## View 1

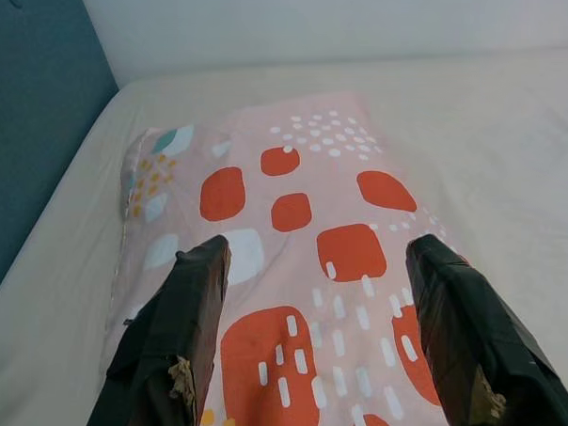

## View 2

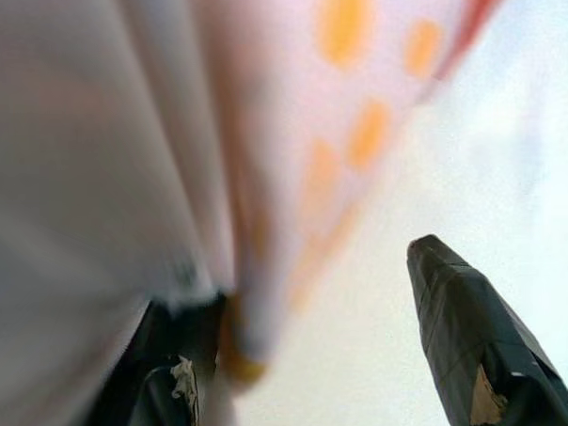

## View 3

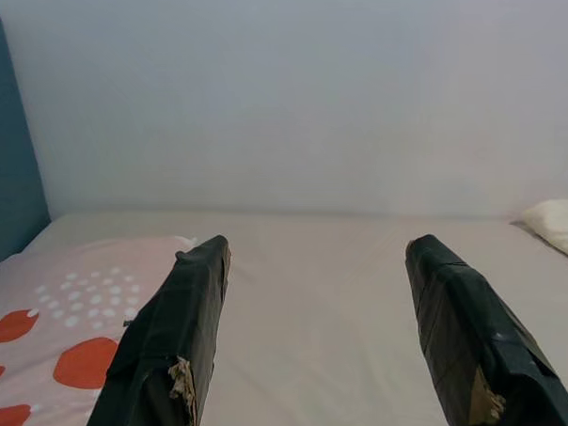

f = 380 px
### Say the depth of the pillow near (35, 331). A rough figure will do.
About 44 centimeters.

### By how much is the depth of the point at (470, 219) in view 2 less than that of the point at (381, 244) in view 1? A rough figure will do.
10 centimeters.

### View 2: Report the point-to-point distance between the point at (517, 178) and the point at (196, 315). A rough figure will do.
About 24 centimeters.

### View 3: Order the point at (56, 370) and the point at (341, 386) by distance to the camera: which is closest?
The point at (56, 370).

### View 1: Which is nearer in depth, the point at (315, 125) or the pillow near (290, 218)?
The pillow near (290, 218).

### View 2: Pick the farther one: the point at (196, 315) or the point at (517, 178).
The point at (517, 178).

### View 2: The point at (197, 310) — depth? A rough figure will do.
About 8 centimeters.

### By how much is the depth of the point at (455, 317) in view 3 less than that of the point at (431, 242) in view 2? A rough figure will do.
2 centimeters.

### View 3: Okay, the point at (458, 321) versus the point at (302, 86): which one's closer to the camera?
The point at (458, 321).

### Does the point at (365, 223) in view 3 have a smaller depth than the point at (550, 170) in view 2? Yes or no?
No.

